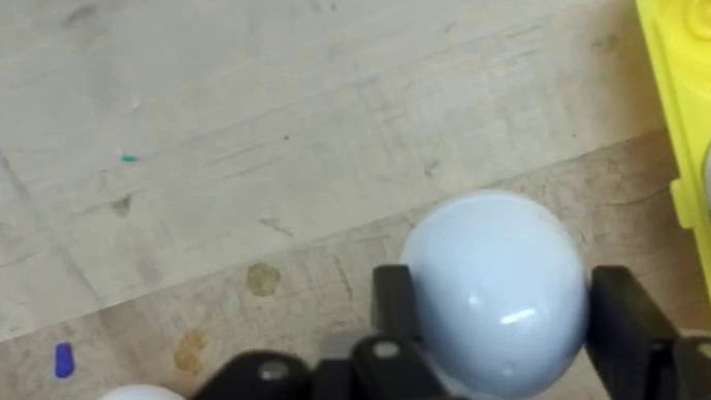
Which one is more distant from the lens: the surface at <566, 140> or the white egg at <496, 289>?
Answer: The surface at <566, 140>, by depth.
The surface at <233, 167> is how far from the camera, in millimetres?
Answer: It's 257 mm away.
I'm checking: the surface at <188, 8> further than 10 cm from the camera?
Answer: Yes
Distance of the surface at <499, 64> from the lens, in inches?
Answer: Around 9.6 in.
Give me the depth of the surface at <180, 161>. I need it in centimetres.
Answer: The depth is 25.8 cm.
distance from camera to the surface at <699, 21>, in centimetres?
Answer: It's roughly 23.0 cm from the lens.
